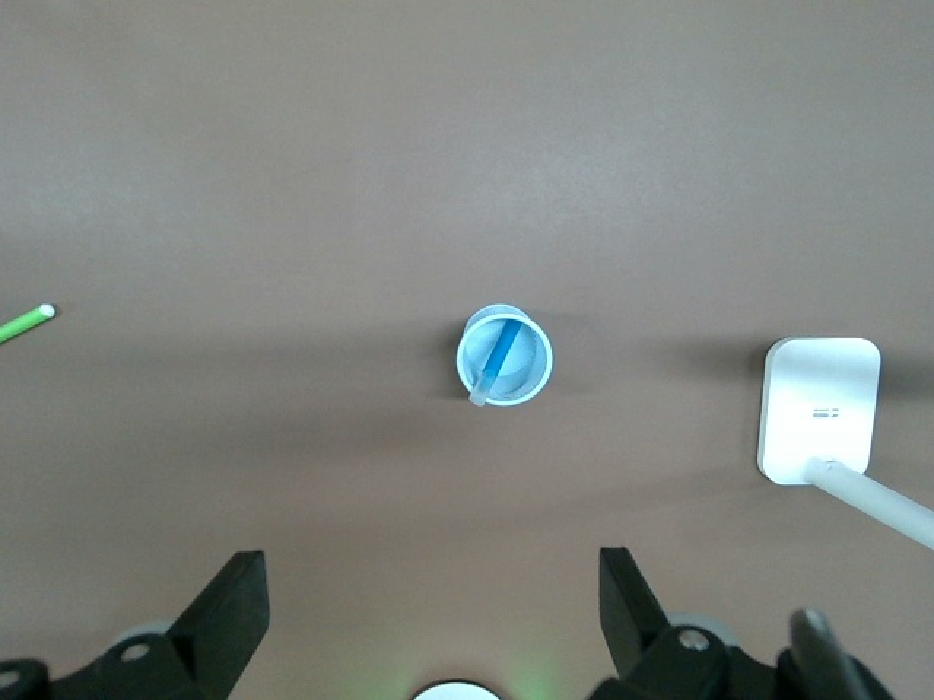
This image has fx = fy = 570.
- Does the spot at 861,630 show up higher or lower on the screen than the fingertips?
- In the shot, the spot at 861,630 appears lower than the fingertips.
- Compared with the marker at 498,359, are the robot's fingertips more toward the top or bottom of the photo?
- The robot's fingertips are nearer the bottom of the photo than the marker at 498,359.
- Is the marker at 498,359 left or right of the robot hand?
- The marker at 498,359? right.
